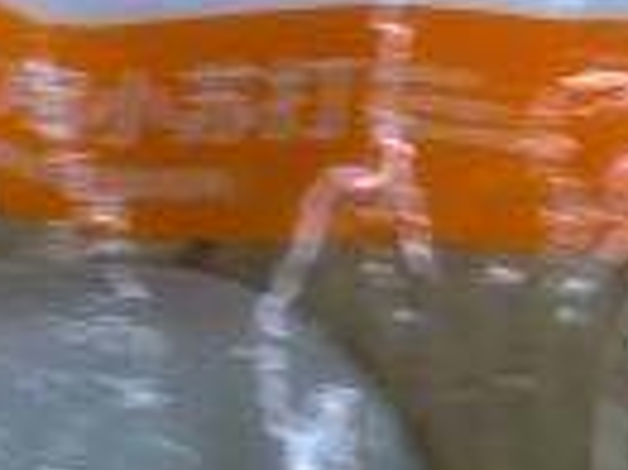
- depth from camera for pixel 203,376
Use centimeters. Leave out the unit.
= 14.0
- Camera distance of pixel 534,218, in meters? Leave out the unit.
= 0.145
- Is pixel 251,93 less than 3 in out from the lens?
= No.
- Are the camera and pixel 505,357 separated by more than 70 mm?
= Yes.
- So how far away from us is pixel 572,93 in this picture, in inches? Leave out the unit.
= 5.9
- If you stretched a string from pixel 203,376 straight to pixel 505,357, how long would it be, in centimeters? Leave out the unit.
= 4.0
